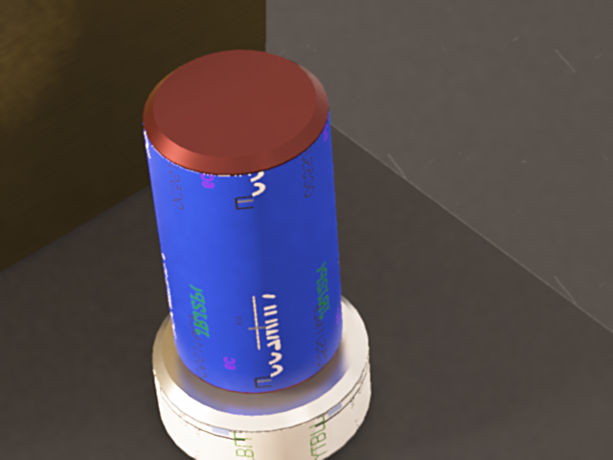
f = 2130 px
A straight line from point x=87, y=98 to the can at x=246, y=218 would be 6.4 inches long.
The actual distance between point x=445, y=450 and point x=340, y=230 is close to 5.2 inches.
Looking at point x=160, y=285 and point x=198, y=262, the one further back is point x=160, y=285.
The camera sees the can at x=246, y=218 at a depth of 29.4 inches.
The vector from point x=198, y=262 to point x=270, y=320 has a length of 1.5 inches.
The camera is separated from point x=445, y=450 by 32.9 inches.
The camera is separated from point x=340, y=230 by 36.5 inches.
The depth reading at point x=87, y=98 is 34.8 inches.
